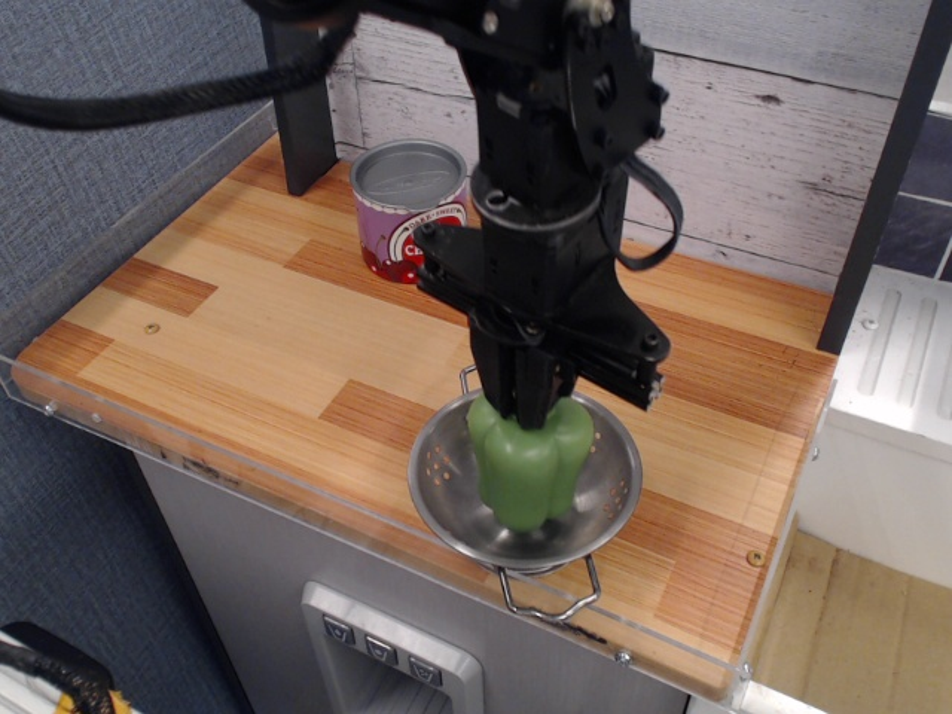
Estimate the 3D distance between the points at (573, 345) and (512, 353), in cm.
3.5
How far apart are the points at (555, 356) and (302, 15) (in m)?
0.166
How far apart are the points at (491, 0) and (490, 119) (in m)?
0.064
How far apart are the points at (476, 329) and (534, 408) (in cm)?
3.8
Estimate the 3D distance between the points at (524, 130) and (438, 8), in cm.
6.2
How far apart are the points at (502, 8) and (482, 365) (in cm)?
16.3
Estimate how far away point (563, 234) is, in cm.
27.3
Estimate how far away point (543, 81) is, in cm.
24.7
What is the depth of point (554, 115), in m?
0.238
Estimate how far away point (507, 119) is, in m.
0.248
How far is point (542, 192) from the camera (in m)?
0.256
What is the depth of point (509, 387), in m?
0.352
